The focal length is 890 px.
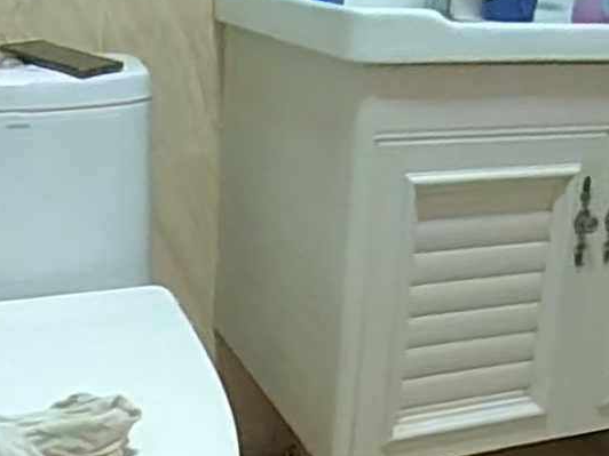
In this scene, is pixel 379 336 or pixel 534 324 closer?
pixel 379 336

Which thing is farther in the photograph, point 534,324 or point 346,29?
point 534,324

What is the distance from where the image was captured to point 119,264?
1.12 m

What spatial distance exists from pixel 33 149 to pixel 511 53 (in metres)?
0.56

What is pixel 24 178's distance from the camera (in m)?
1.05

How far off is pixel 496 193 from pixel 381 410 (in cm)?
28.0

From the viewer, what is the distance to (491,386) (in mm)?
1103

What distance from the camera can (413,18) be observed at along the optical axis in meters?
0.89

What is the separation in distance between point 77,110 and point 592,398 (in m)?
0.73

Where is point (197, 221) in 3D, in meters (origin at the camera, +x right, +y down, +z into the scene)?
(-0.163, -0.012, 1.335)

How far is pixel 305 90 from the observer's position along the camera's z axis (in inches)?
40.24

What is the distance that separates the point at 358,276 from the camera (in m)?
0.96

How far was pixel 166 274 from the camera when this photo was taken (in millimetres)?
1346

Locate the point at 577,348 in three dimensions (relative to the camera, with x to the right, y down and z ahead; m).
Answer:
(0.333, 0.145, 1.117)

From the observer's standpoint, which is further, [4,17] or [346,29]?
[4,17]

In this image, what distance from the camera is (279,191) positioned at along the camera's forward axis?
1.11 m

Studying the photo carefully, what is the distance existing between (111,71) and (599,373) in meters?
0.71

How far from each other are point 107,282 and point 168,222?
0.23 metres

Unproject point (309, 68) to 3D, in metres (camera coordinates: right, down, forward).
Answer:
(0.005, -0.184, 1.003)

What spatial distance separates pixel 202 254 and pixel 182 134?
18.9 cm

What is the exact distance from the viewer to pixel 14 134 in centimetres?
102.9
